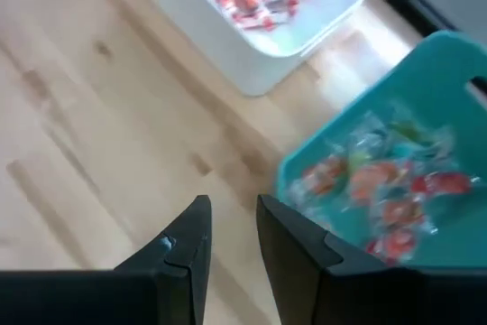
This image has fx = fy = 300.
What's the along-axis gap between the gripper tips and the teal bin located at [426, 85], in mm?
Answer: Close to 164 mm.
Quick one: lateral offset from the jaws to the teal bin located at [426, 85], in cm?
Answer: Best guess: 17.4 cm right.
